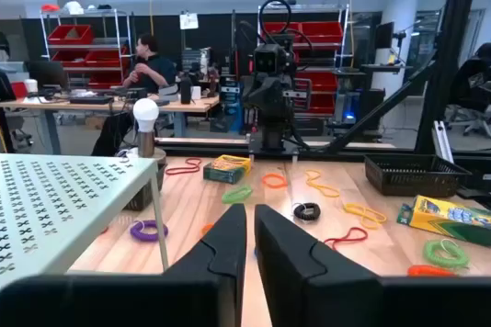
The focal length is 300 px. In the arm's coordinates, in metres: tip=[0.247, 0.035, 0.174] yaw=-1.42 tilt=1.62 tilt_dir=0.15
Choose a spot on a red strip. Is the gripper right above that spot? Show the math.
Red strip: pixel (343, 239)
Spot straight below the gripper: (252, 308)
Error right in the picture: about 0.152 m
Error up in the picture: about 0.277 m
Picture right, in the arm's axes = (cos(yaw), sin(yaw)) = (cos(-1.42), sin(-1.42)) = (0.150, -0.989)
Picture up, in the arm's axes = (-sin(yaw), cos(yaw)) = (0.989, 0.150)
Move = error right * picture right + error up * picture up = 0.152 * (0.150, -0.989) + 0.277 * (0.989, 0.150) = (0.297, -0.109) m
Target = tip + move = (0.247, 0.035) + (0.297, -0.109) = (0.544, -0.074) m
Distance to move = sqrt(0.297^2 + (-0.109)^2) = 0.316 m
Lined up (within 0.02 m)? 0.316 >= 0.02, so no
